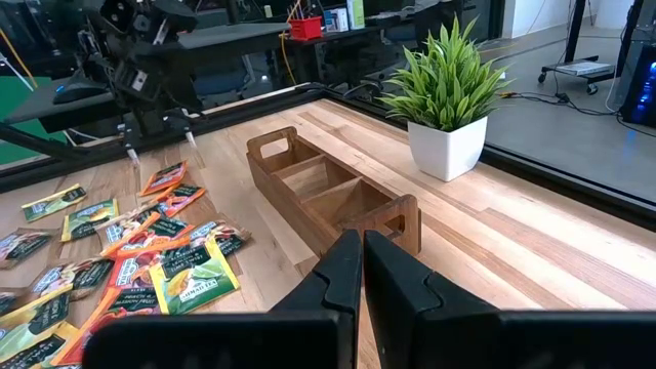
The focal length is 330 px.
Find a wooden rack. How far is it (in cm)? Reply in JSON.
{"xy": [329, 200], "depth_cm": 33.8}
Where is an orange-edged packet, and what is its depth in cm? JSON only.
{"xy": [169, 175], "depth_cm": 51.1}
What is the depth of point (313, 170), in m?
0.39
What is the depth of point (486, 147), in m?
0.42
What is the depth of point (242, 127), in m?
0.68
